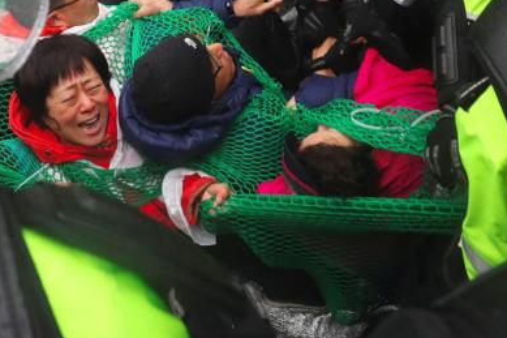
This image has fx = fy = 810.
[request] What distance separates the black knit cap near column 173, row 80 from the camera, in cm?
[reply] 143.1 cm
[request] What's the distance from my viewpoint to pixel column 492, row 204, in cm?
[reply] 104.9 cm
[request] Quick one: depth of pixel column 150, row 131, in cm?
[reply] 146.4 cm
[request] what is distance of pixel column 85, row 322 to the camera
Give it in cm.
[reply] 72.7 cm
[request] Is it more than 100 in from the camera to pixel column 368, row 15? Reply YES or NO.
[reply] NO
